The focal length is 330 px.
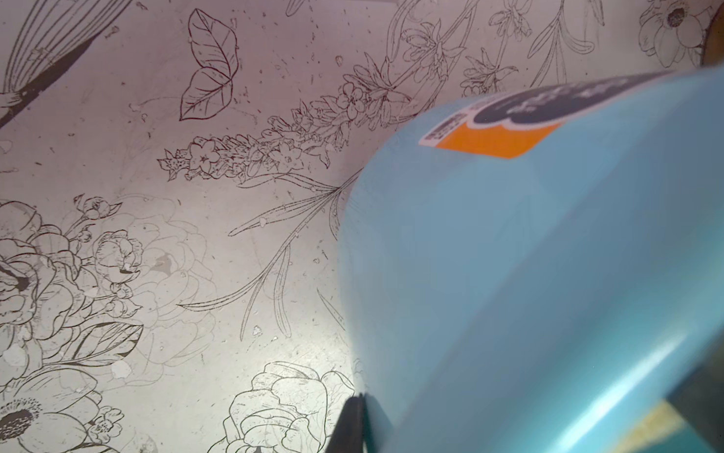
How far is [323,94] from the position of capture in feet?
0.78

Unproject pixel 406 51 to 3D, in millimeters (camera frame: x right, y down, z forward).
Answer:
(34, -123, 247)

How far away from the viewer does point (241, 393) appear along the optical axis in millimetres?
248

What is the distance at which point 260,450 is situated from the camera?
254 millimetres

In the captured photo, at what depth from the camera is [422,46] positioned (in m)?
0.25

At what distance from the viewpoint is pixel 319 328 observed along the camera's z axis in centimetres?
25.4

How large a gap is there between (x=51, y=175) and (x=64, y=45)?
73 millimetres

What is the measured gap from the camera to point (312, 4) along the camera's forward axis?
23.2 centimetres

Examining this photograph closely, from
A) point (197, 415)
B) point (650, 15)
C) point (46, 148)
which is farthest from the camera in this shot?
point (650, 15)

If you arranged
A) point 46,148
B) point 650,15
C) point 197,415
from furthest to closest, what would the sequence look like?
point 650,15 → point 197,415 → point 46,148

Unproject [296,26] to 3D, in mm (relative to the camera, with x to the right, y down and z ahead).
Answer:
(-44, -128, 231)

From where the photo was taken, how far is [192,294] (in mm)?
235

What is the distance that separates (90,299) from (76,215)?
0.165 ft

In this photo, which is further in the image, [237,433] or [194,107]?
[237,433]

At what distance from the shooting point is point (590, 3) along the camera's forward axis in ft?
0.90

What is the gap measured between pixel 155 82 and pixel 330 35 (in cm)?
11.7

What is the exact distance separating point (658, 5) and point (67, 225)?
50.2 centimetres

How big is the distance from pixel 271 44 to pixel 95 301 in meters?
0.20

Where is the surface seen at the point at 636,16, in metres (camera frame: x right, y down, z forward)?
(0.251, -0.179, 0.284)

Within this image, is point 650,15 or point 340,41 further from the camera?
point 650,15

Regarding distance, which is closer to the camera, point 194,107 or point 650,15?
point 194,107

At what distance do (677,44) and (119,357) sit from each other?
53.0 cm

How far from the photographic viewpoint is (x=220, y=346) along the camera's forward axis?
0.793 ft
